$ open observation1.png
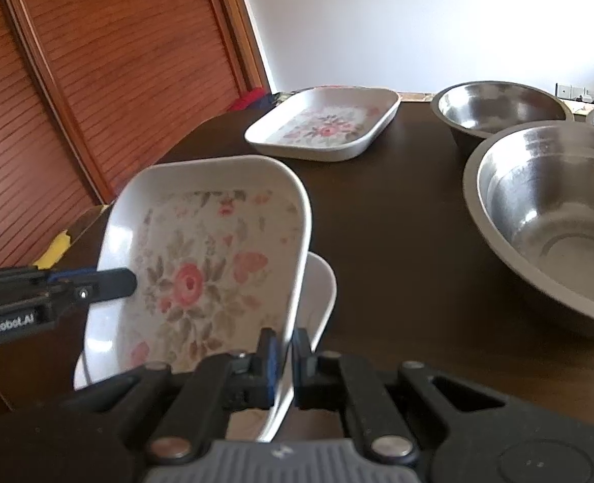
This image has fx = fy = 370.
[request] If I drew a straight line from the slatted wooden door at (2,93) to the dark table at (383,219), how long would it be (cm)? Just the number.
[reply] 82.0
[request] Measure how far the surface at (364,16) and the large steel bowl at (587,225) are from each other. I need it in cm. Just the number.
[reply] 193.2
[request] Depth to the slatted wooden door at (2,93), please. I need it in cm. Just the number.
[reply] 58.2
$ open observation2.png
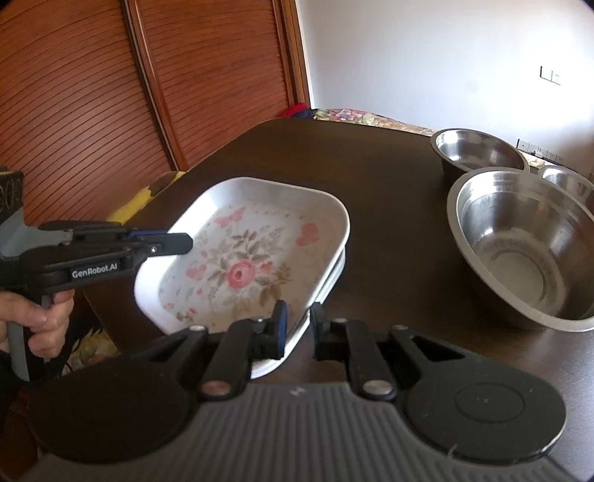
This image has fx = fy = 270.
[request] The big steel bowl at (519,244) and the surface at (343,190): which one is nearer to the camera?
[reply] big steel bowl at (519,244)
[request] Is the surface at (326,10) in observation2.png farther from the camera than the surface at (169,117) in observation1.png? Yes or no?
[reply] Yes.
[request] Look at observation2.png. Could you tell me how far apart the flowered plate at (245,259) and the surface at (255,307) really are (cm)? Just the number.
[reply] 3.7
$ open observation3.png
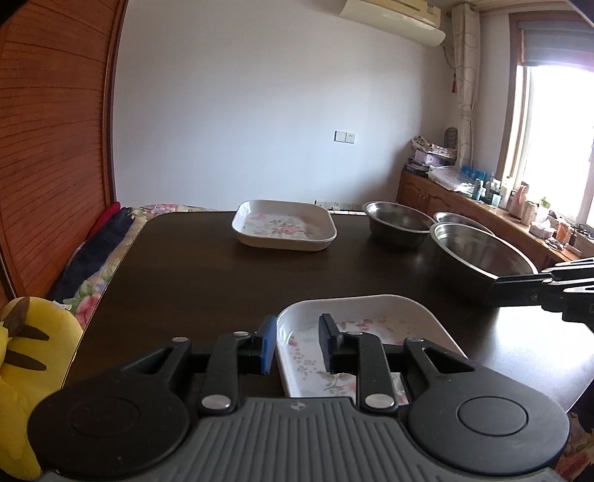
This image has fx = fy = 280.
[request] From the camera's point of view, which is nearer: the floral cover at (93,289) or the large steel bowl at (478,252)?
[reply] large steel bowl
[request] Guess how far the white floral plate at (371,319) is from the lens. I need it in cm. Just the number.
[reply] 24.1
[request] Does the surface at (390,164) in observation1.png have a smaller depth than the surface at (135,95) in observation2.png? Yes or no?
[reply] Yes.
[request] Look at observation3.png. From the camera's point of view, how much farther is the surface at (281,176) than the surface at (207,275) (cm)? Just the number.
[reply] 172.5
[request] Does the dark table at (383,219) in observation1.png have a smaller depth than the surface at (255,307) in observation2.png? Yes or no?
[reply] No.
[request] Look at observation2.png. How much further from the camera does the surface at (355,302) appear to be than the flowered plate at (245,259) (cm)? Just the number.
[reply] 3.8
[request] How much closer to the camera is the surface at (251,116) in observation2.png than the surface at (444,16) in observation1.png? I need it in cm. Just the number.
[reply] 51.8
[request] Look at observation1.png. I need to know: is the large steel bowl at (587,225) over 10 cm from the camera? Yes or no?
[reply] Yes.
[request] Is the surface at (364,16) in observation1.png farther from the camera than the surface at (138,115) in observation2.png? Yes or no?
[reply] Yes.
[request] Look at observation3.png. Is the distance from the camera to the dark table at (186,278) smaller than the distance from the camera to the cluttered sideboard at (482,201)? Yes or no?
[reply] Yes.
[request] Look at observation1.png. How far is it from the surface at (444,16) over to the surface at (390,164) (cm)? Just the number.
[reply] 174.4
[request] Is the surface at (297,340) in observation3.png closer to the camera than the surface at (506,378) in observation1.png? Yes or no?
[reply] No.
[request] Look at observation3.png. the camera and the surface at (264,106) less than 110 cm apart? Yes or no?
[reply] No.
